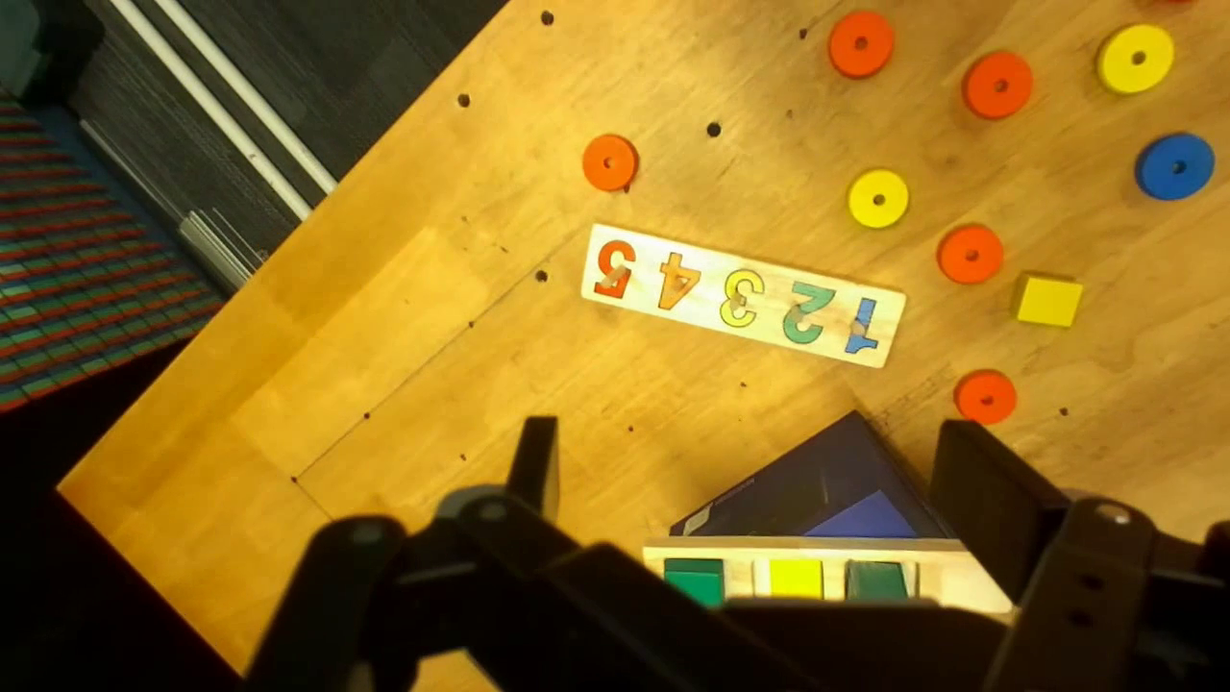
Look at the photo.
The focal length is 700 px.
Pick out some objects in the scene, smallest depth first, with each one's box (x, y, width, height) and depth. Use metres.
1. yellow wooden disc: [1097, 24, 78, 70], 0.408 m
2. blue wooden disc: [1136, 133, 79, 68], 0.423 m
3. orange wooden disc: [963, 52, 70, 67], 0.424 m
4. orange wooden disc: [828, 11, 66, 67], 0.430 m
5. yellow wooden block: [1015, 275, 68, 52], 0.443 m
6. yellow wooden disc: [848, 169, 60, 60], 0.452 m
7. orange wooden disc: [937, 225, 67, 59], 0.456 m
8. wooden number board: [581, 225, 324, 142], 0.473 m
9. orange wooden disc: [582, 135, 57, 56], 0.479 m

